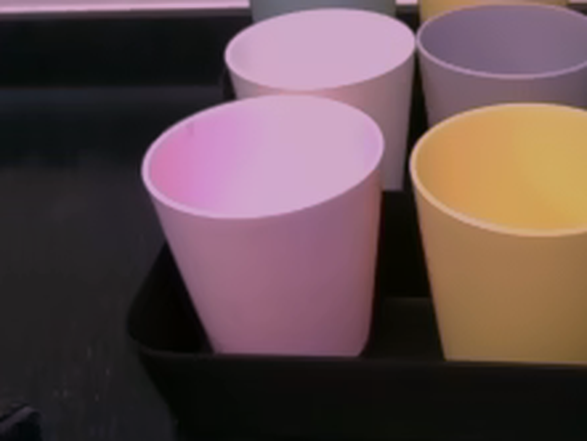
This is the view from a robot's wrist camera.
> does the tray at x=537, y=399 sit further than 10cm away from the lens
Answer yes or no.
yes
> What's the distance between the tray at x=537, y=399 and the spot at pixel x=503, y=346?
1.9cm
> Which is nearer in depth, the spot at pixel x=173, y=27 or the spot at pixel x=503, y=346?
the spot at pixel x=503, y=346
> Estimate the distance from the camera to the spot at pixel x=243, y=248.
25.2cm
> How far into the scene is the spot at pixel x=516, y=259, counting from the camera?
23.6cm
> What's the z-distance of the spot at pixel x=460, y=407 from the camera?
26.5cm
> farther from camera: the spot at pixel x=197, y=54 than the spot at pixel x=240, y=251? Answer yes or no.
yes
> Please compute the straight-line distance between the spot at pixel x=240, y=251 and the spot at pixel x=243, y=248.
0.1cm
